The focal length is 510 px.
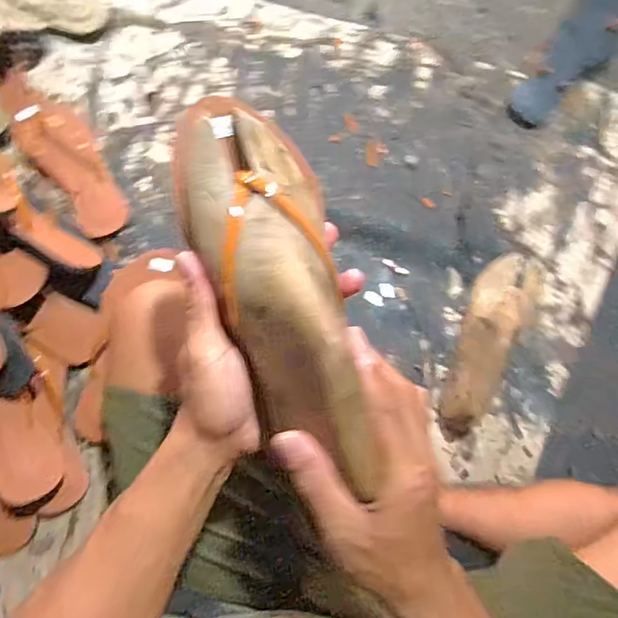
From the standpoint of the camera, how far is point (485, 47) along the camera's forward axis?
791 mm

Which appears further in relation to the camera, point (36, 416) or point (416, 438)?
point (36, 416)

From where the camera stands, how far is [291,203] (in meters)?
0.316

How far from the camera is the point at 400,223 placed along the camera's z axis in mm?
712

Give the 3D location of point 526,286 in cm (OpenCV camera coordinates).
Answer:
(28.5, -3.0, 67.3)

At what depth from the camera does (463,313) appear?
2.234 feet

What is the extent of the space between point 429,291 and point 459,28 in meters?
0.442

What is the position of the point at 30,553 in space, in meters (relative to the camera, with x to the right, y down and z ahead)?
(-0.325, 0.286, 0.597)

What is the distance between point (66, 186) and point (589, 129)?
754 mm

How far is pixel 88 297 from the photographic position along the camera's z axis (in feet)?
2.094

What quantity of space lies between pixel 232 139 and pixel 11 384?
44.8 cm

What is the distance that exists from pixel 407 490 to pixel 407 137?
576 mm

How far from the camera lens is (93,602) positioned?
0.313 meters

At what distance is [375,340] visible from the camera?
2.194 feet

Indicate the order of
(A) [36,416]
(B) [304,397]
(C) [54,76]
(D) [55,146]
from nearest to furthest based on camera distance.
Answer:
(B) [304,397] < (A) [36,416] < (D) [55,146] < (C) [54,76]

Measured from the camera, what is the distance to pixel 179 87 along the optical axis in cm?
77.1

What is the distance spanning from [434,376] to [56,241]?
0.503 m

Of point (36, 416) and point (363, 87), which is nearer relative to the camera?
point (36, 416)

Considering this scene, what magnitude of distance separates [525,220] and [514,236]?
33 mm

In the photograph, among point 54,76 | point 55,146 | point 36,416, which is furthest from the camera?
point 54,76

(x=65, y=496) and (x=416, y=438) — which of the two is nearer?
(x=416, y=438)

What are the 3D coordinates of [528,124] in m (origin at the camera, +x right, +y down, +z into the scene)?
(0.319, -0.269, 0.747)

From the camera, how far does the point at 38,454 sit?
596 millimetres
